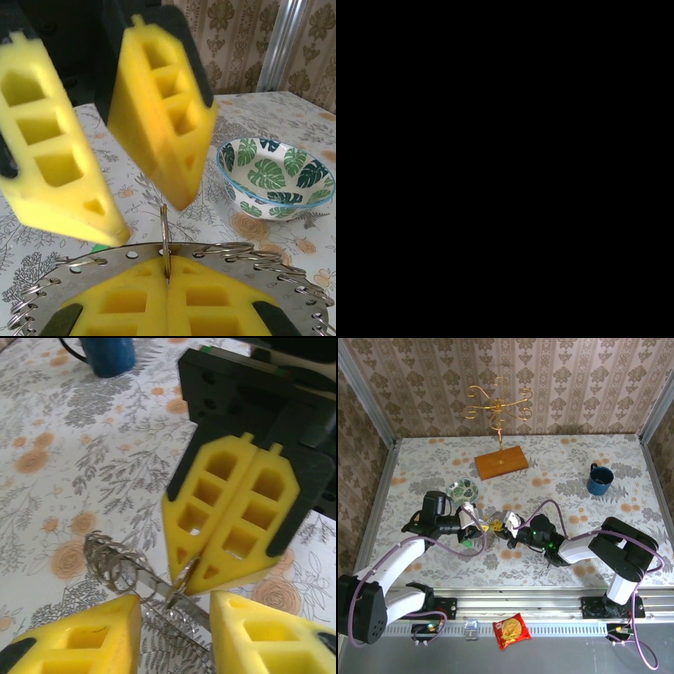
[INFO] the bowl at column 277, row 175 offset from the fingertips along pointing direction: 230 millimeters
[INFO] the bowl at column 277, row 175 left or right of hand: right
